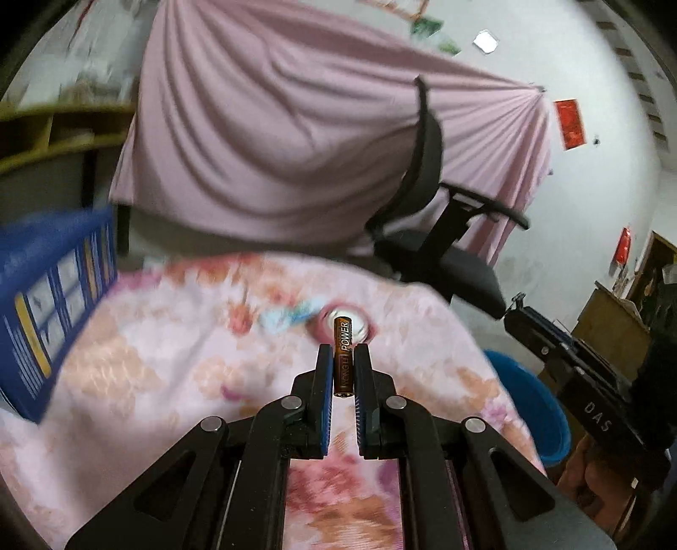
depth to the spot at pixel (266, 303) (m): 0.249
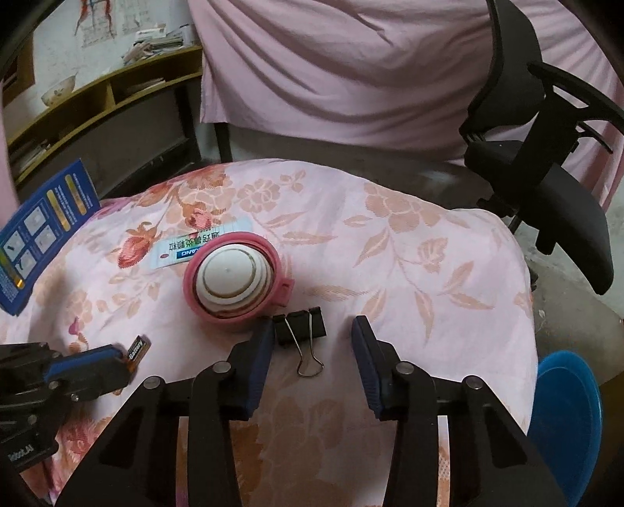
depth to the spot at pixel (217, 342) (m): 0.116
